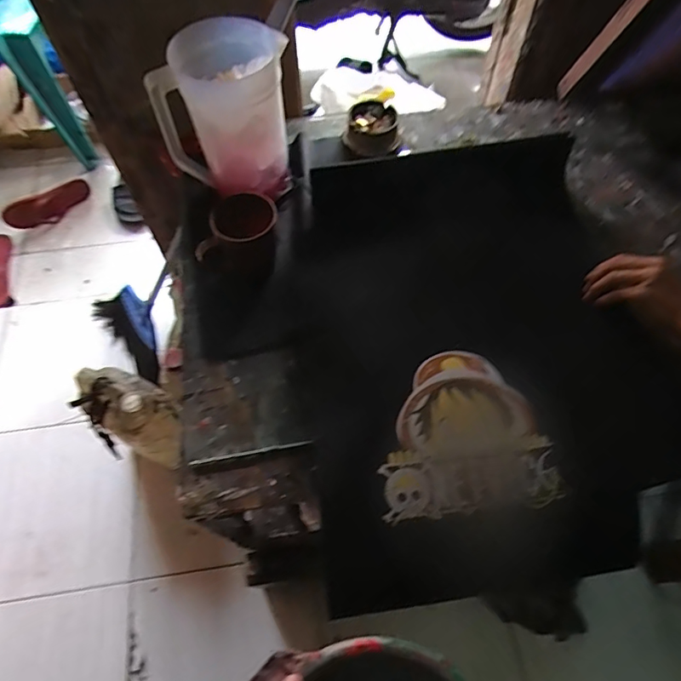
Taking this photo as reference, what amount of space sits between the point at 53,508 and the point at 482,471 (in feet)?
3.400

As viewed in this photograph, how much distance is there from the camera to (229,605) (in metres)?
1.030

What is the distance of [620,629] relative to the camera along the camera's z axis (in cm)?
97.4

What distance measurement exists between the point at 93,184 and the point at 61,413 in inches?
35.59

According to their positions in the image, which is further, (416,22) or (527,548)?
(416,22)

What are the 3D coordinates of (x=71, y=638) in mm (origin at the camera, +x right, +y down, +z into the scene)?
(-576, 639, 1037)

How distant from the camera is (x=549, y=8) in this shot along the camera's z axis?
32.03 inches

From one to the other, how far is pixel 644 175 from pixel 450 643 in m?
0.932

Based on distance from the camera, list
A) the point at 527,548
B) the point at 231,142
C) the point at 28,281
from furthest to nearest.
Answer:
the point at 28,281 → the point at 527,548 → the point at 231,142

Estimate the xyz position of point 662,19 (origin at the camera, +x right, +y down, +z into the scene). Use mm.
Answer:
(414, -412, 624)

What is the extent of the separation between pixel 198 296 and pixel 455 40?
1.911 meters

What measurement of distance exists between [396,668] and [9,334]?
147.1 cm

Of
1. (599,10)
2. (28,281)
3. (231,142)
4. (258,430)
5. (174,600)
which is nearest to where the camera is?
(258,430)

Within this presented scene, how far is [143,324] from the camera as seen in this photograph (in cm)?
130.6

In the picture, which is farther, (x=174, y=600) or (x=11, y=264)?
(x=11, y=264)

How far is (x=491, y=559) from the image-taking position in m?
0.970

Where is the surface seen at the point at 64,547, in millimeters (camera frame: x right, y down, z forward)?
(-619, 466, 1088)

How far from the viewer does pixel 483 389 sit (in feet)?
1.877

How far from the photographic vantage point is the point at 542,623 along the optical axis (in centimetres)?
98.6

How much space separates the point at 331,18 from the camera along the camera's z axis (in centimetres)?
180.5

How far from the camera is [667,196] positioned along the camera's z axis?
768 mm

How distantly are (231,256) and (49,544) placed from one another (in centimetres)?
87.7

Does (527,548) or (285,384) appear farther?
(527,548)
